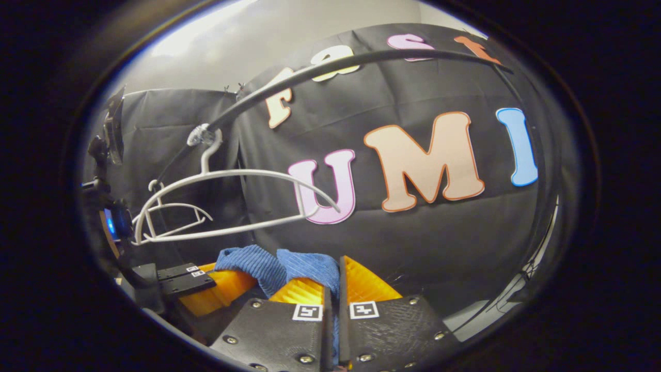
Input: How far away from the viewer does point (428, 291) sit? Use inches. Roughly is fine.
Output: 18
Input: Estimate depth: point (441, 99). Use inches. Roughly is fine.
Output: 14
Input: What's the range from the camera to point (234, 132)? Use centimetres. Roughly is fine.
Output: 83
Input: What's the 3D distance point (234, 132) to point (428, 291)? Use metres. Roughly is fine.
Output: 1.38
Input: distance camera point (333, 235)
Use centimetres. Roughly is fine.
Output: 64
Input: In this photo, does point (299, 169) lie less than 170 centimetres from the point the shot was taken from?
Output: yes
